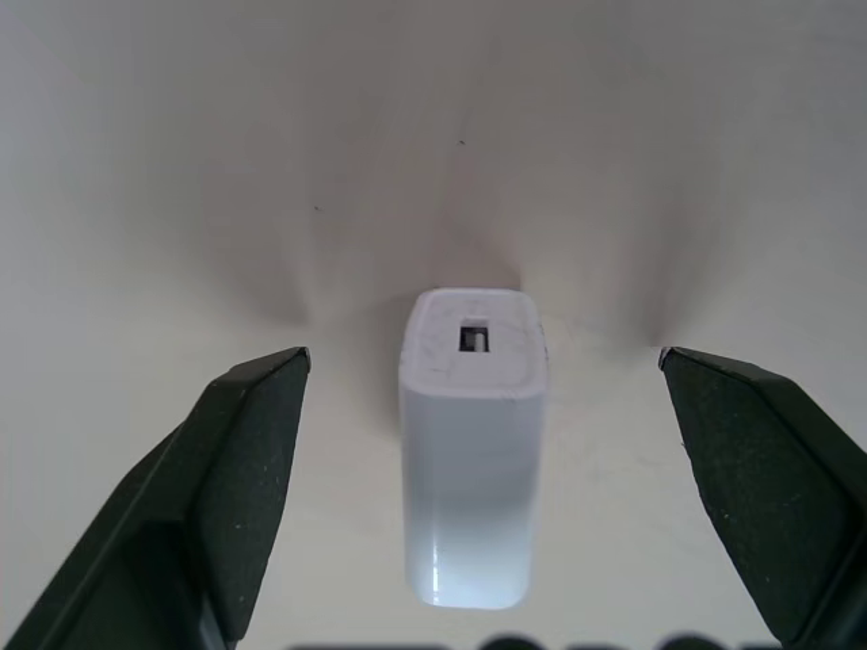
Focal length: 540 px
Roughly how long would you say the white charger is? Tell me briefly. 5.8 centimetres or so.
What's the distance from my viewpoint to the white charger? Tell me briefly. 8.2 centimetres.
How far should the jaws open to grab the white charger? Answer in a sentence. I'd say 2.2 centimetres.
